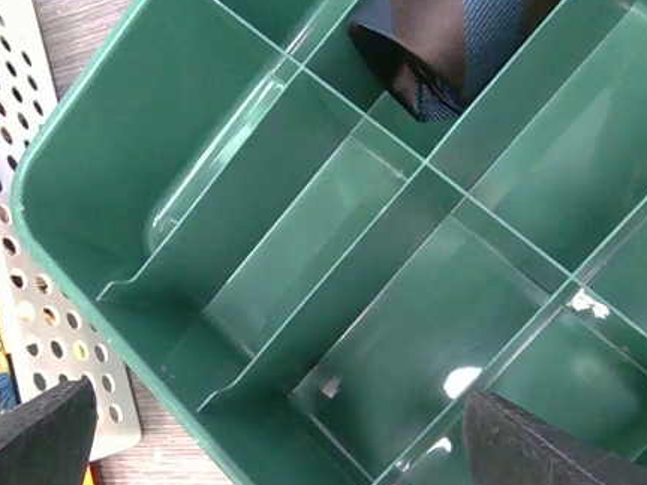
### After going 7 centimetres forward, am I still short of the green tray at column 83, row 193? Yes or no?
Yes

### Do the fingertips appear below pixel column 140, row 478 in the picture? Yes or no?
No

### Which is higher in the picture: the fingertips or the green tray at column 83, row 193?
The green tray at column 83, row 193

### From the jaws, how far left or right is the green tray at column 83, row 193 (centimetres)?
left 8.6

